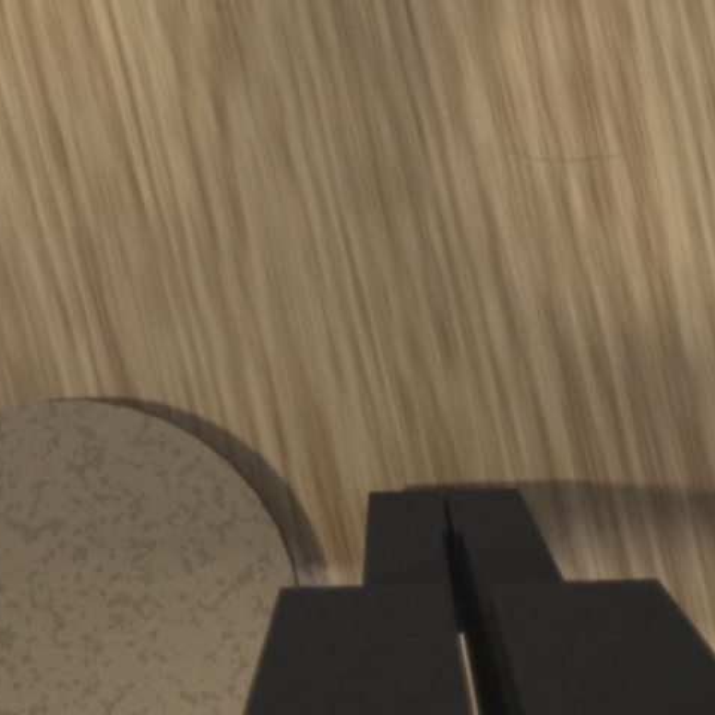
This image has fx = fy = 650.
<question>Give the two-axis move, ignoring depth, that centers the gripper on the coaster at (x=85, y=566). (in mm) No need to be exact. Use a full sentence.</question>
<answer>The gripper is lined up with the coaster once it moves 72mm left and 4mm down.</answer>
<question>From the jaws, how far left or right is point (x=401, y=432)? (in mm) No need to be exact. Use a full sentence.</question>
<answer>The left/right gap between the gripper fingers and point (x=401, y=432) measures 9mm left.</answer>
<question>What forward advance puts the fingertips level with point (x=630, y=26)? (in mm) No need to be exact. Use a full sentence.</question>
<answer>Along the tool axis, point (x=630, y=26) sits beyond the tool tip by 23mm.</answer>
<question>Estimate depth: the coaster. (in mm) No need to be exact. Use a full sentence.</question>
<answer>From the lens, the coaster is about 130mm away.</answer>
